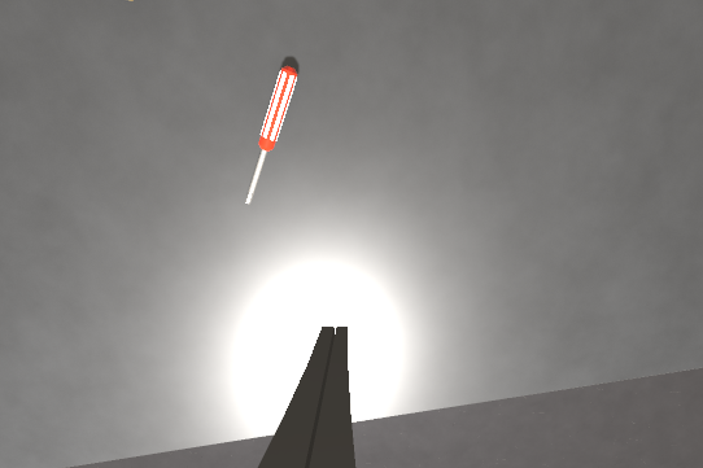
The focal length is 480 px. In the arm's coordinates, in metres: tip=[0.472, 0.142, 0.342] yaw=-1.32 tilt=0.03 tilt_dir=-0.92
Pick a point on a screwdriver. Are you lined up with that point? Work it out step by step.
Screwdriver: at (274, 119)
Spot straight below the gripper: (358, 172)
Offset right in the picture ≈ -0.065 m
Offset up in the picture ≈ 0.041 m
Picture right, in the arm's axes = (cos(yaw), sin(yaw)) = (cos(-1.32), sin(-1.32)) = (0.248, -0.969)
Picture up, in the arm's axes = (-sin(yaw), cos(yaw)) = (0.969, 0.248)
Move = offset right × picture right + offset up × picture up = -0.065 × (0.248, -0.969) + 0.041 × (0.969, 0.248) = (0.024, 0.073) m
Goal = tip + move = (0.472, 0.142) + (0.024, 0.073) = (0.496, 0.215) m
Distance to move = √(0.024² + 0.073²) = 0.077 m
Lined up (within 0.02 m)? 0.077 ≥ 0.02, so no
